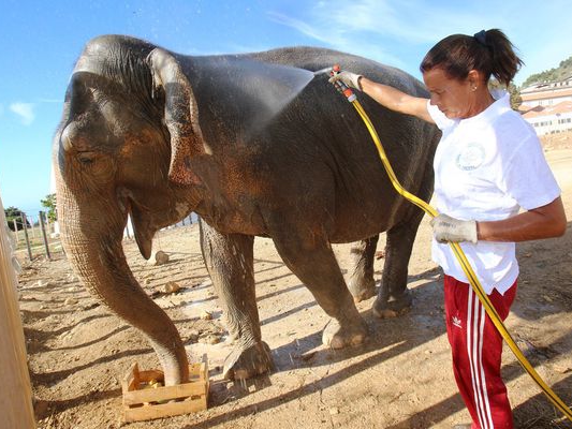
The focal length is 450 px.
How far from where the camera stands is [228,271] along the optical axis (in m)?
3.74

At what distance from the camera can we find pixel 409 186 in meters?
4.18

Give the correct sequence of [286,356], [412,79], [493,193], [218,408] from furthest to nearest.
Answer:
[412,79] → [286,356] → [218,408] → [493,193]

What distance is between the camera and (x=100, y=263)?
2632 millimetres

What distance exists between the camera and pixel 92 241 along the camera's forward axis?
2.62 m

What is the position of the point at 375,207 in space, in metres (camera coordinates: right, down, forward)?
(0.77, -0.06, 3.86)

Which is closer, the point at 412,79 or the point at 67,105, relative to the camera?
the point at 67,105

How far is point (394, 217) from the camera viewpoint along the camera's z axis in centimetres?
419

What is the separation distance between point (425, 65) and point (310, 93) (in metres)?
1.47

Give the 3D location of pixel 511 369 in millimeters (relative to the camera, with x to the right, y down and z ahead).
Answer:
(1613, 1110, 3196)

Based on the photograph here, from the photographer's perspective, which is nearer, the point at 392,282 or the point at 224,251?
the point at 224,251

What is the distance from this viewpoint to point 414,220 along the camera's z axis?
4.57 m

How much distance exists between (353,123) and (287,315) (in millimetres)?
2428

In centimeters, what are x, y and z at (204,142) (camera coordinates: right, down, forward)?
(-48, -43, 265)

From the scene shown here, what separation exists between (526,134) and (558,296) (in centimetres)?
328

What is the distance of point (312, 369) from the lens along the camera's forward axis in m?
3.61

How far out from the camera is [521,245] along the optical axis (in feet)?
19.9

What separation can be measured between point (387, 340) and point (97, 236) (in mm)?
2614

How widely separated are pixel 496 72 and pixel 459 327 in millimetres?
1181

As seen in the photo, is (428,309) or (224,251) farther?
(428,309)

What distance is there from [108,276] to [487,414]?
2175 mm

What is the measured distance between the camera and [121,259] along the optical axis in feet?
9.10

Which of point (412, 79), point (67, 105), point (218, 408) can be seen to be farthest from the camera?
point (412, 79)
